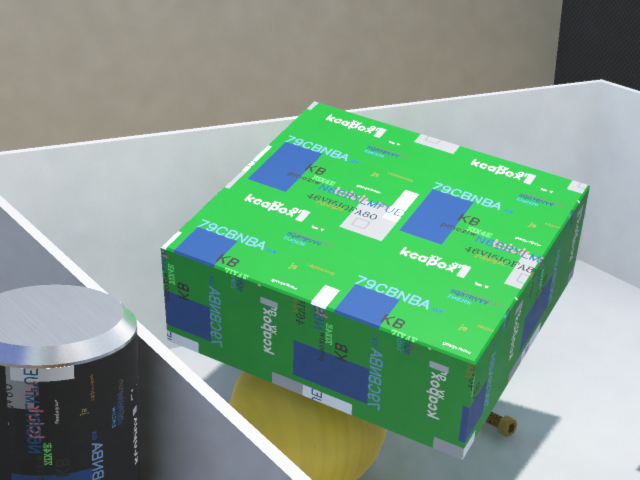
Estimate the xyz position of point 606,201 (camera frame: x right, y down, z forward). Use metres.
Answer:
(0.178, -0.024, 0.764)

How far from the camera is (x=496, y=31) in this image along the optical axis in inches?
165.05

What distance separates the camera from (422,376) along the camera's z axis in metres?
0.441

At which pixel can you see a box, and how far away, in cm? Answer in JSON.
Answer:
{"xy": [376, 272], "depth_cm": 46.3}

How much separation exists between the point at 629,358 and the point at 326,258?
257mm

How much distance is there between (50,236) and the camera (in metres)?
0.591

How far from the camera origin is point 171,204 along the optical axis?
0.620 m

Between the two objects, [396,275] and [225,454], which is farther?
[396,275]

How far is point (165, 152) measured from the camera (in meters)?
0.609

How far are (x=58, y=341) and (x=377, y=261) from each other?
0.152 m

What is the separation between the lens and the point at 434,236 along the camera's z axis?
18.92 inches

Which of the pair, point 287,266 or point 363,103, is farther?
point 363,103

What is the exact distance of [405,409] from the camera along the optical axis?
1.494ft

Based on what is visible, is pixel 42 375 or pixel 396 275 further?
pixel 396 275

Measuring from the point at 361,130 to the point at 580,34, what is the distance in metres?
3.932

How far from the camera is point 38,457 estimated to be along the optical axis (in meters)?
0.357

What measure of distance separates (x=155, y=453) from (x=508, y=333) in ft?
0.467

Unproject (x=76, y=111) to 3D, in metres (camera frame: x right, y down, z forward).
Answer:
(-0.655, -0.346, 3.317)
